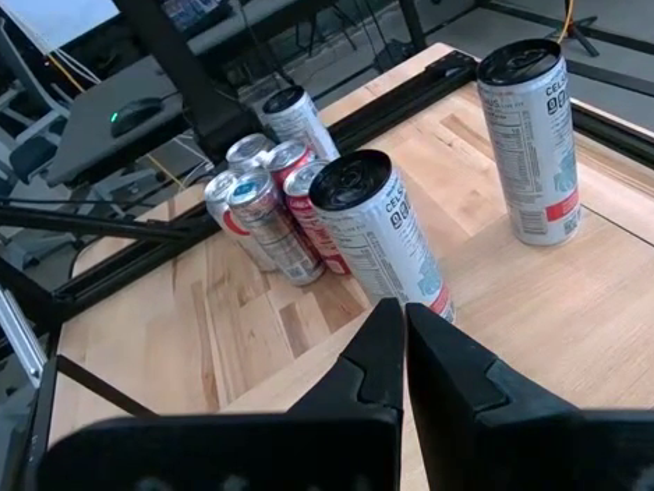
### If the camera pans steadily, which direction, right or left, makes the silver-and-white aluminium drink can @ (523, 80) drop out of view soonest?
left

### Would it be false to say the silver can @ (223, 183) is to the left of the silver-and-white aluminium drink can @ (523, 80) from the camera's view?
no

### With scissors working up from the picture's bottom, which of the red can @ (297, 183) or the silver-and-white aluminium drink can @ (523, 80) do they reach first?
the red can

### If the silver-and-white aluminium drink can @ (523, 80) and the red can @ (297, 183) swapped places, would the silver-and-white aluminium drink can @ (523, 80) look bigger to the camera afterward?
no

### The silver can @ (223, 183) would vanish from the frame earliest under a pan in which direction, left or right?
right

